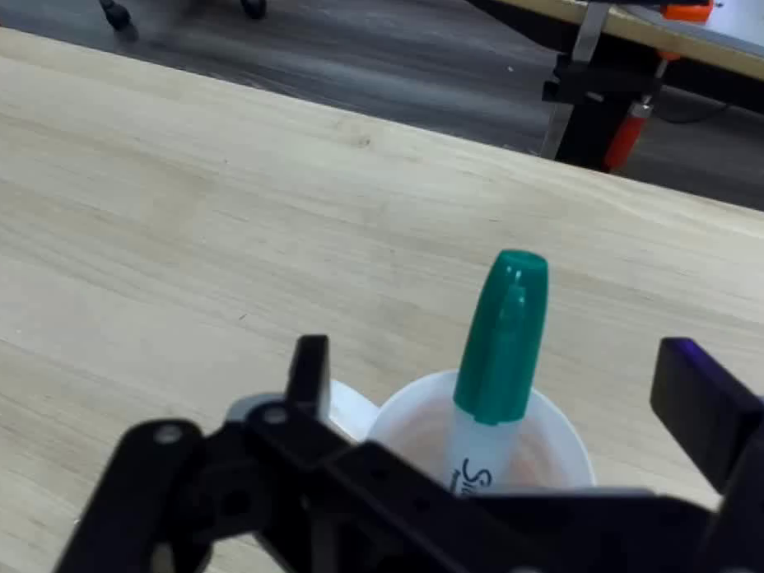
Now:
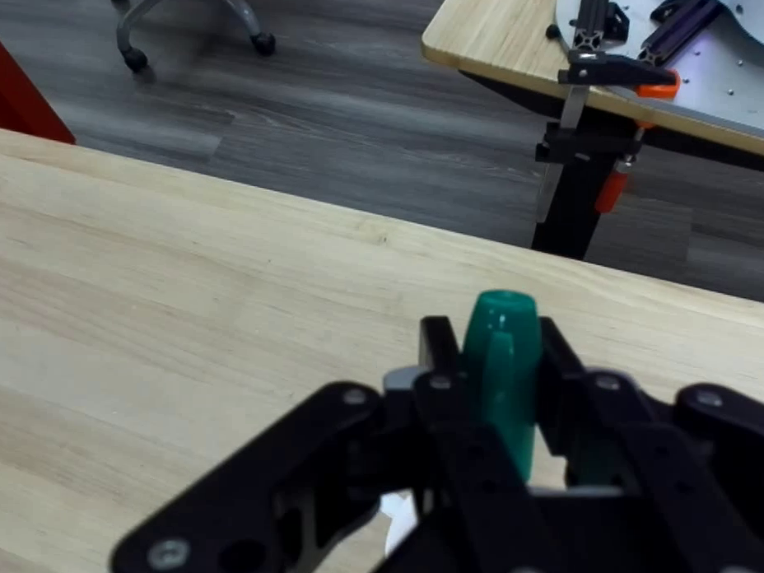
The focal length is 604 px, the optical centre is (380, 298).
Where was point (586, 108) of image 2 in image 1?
[603, 34]
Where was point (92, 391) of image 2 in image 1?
out of view
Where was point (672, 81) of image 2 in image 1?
[704, 3]
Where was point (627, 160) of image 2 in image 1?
[645, 103]
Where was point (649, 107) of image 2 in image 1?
[675, 33]
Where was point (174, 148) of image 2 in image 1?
hidden
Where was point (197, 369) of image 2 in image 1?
[128, 283]
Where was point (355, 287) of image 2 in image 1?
[329, 195]
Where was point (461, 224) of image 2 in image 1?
hidden
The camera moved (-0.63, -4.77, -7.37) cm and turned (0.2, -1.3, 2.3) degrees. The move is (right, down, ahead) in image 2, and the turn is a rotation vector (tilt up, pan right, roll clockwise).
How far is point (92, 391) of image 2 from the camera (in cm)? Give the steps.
Match in image 1: out of view, so can't triangulate
Estimated depth ≈ 39.0 cm
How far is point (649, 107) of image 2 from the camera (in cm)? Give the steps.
Match in image 1: (675, 33)
Lens distortion: small
Corrected for the turn = (675, 33) rotated by (-0.2, 1.3, -2.3) degrees = (681, 21)
Parallax in y = 21 - 107 = -86 px
Pixels from centre = 21 - 298 = -277 px
Depth = (focal length × move down - pixels from centre × move ahead) / parallax = (604 × (-4.77) - (-277) × (-7.37)) / (-86) = (-2881.08 - 2041.49) / (-86) = -4922.57 / (-86) = 57.2 cm
